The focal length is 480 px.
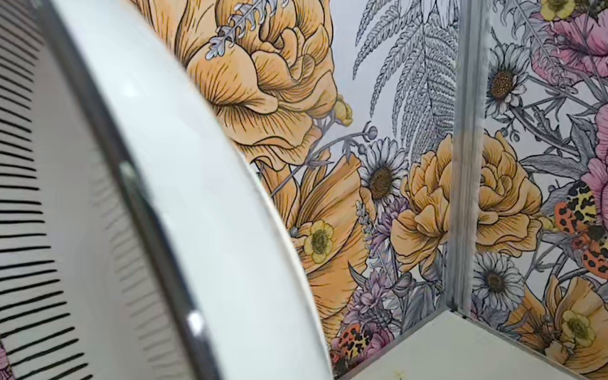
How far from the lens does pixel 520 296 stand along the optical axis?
888 mm

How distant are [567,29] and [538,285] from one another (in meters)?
0.42

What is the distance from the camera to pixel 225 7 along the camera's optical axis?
565 millimetres

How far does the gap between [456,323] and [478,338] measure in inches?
2.24

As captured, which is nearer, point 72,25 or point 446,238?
point 72,25

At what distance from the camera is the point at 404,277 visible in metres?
0.89

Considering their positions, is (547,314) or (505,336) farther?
(505,336)

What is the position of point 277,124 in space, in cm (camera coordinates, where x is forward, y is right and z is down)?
(64.1, -3.2, -8.0)

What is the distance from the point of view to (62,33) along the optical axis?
66 mm

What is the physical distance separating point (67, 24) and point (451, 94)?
2.779 ft

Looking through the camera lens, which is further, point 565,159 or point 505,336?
point 505,336

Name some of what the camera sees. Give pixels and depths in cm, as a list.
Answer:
- black-striped plate [89, 361]: 19.7 cm

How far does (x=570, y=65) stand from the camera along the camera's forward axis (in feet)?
2.34

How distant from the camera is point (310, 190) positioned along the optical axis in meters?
0.70

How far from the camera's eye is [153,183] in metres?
0.06

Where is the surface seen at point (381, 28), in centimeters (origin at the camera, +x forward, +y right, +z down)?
(71.3, 11.7, -22.2)

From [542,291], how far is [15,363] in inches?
33.95

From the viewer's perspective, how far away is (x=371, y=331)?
2.842ft
